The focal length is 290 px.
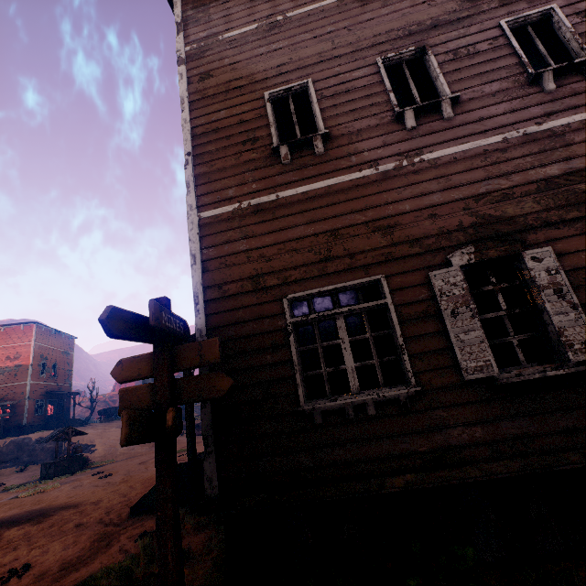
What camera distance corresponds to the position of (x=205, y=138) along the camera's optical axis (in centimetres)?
524

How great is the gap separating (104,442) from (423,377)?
91.0 feet

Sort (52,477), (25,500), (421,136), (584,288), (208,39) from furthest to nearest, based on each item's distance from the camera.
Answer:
(52,477)
(25,500)
(208,39)
(421,136)
(584,288)

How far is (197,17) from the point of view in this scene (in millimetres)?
6246

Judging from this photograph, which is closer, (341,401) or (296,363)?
(341,401)

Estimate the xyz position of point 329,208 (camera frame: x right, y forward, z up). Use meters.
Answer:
(0.55, 4.42, 1.28)

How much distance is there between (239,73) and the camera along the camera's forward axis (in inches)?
218

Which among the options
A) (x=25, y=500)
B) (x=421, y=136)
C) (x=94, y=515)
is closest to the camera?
(x=421, y=136)

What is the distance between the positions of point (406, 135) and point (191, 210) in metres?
3.61

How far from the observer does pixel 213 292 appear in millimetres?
4355

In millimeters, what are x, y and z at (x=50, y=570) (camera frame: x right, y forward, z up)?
(-3994, 4832, -4583)

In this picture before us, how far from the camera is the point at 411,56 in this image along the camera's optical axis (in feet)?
16.4

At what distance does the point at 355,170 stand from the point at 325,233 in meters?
1.13

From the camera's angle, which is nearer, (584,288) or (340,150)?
(584,288)

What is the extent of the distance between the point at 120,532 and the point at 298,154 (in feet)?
26.4

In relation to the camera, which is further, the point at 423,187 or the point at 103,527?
the point at 103,527

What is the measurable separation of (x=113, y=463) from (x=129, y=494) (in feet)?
29.3

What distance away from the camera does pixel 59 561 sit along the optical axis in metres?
5.12

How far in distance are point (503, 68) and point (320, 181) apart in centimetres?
337

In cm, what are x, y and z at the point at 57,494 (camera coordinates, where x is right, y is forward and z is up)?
(-844, 1049, -723)

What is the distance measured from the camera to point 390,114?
15.4ft

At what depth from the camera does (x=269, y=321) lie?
4.08 meters

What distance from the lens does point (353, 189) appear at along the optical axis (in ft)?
14.6
